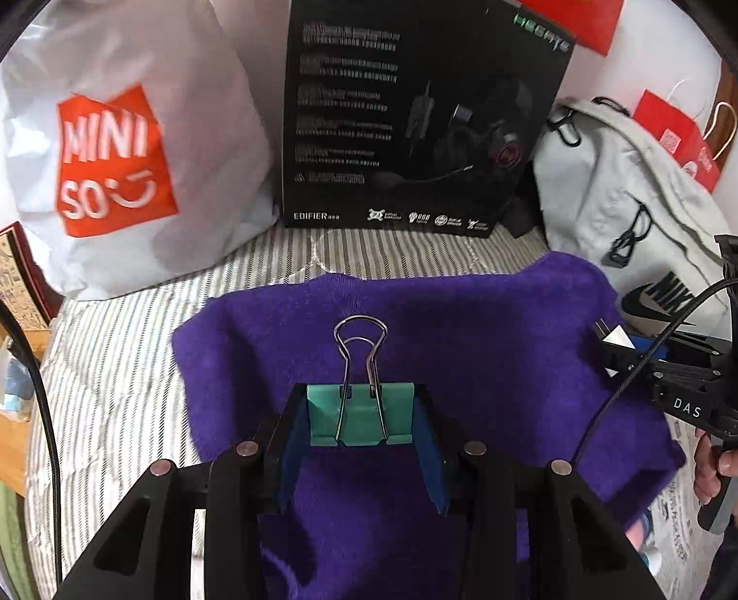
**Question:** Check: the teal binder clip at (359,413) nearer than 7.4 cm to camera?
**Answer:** No.

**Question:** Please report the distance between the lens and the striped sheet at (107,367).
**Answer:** 14.7 cm.

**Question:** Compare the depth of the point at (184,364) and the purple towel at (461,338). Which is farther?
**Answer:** The purple towel at (461,338).

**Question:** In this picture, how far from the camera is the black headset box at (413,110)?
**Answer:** 17.9 cm.

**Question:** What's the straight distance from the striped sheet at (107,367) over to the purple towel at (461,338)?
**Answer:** 25.8 cm.

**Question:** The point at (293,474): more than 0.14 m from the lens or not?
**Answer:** No.

